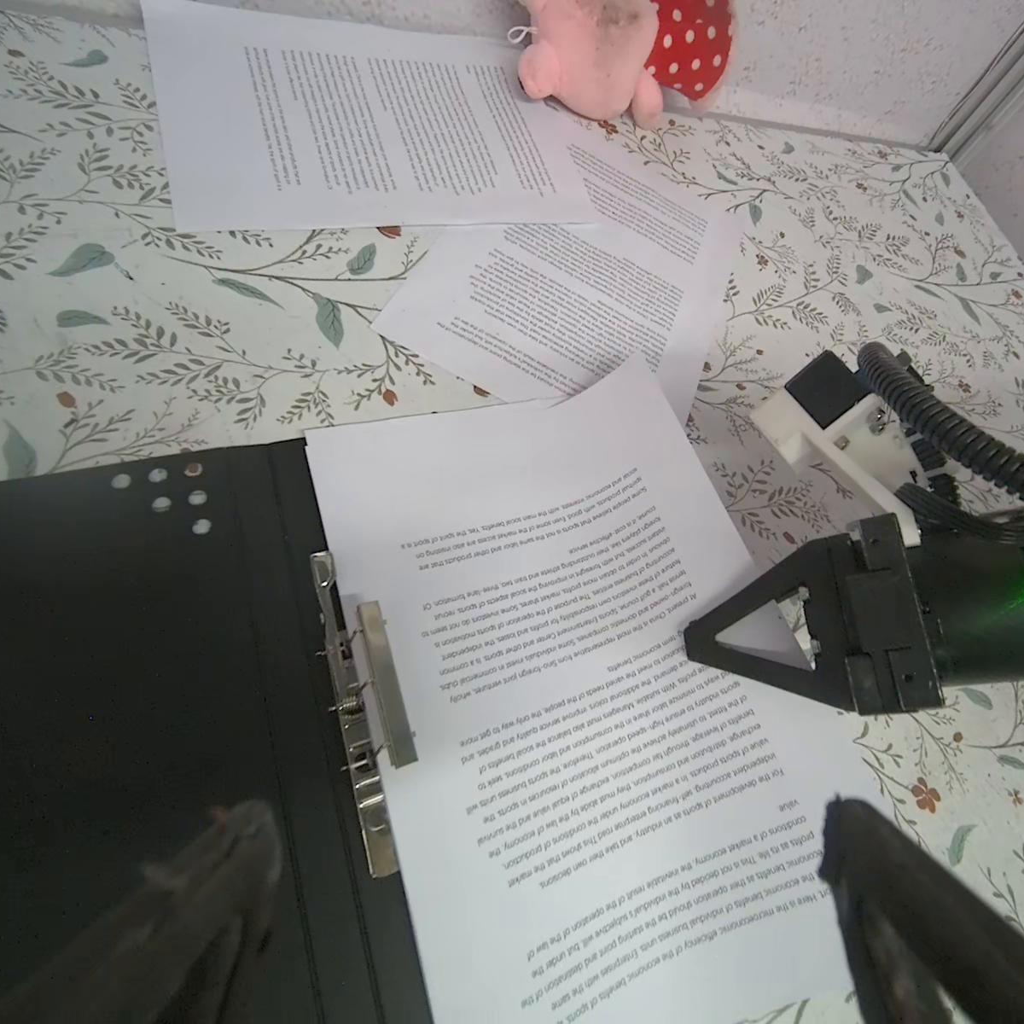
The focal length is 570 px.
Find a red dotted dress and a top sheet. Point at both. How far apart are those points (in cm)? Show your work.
Red dotted dress: pixel (679, 51), depth ≈ 48.5 cm
Top sheet: pixel (321, 122), depth ≈ 41.8 cm
Offset across the image ≈ 29.3 cm
Depth offset = 48.5 - 41.8 = 6.7 cm
Total distance = √(offset across the image² + depth offset²) = √(29.3² + 6.7²) = 30.1 cm
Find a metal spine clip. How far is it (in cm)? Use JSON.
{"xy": [349, 709], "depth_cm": 25.4}
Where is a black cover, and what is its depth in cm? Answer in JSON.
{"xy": [59, 677], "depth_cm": 23.2}
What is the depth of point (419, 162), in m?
0.430
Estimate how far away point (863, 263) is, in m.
0.559
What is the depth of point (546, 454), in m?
0.348
